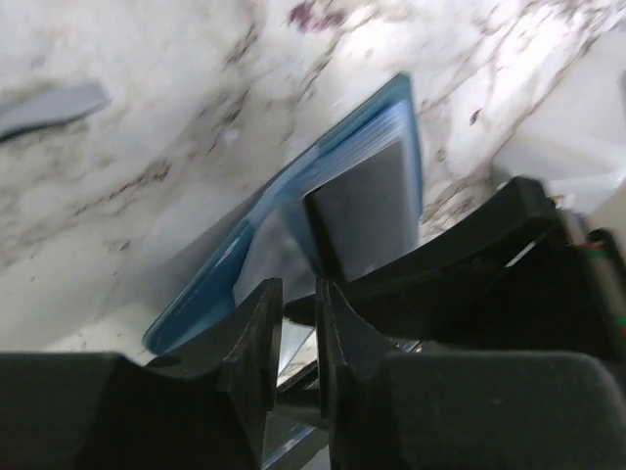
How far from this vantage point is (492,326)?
152 millimetres

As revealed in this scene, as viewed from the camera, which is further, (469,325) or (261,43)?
(469,325)

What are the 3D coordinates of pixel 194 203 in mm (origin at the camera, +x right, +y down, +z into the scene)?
(-44, -13, 138)

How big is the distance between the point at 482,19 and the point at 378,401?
220 millimetres

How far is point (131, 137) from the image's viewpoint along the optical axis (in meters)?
0.11

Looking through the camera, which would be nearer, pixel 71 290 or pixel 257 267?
pixel 71 290

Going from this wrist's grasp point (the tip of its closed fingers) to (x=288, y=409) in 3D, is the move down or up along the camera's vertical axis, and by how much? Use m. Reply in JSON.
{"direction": "down", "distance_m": 0.048}

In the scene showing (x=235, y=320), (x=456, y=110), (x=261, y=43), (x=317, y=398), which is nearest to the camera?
(x=235, y=320)

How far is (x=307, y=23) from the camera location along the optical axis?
0.429 ft

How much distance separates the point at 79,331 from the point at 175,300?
35 mm

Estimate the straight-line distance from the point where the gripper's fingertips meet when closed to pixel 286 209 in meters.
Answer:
0.04

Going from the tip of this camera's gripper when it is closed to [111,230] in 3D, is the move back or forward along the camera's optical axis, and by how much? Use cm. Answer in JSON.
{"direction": "back", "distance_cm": 2.7}

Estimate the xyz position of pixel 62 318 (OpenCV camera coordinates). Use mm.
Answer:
(-85, 26, 127)

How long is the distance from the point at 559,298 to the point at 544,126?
0.20 m

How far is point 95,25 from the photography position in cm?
9.3

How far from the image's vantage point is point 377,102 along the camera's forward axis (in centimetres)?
17.1

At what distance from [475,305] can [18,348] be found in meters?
0.17

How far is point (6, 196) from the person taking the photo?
9.9cm

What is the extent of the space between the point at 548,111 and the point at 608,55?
0.07m

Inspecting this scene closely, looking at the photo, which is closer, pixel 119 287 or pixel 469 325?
pixel 119 287

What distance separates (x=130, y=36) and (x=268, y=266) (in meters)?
0.10

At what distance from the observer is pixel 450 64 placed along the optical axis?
0.20 meters

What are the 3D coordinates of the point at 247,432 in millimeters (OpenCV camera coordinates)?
(-13, 35, 70)

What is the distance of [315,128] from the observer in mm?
158

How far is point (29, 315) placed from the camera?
119 mm

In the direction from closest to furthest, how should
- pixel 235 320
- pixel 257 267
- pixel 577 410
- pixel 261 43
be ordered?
pixel 577 410 → pixel 235 320 → pixel 261 43 → pixel 257 267

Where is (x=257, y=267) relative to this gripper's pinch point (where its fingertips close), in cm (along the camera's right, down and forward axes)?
(-2.0, -0.6, 2.4)
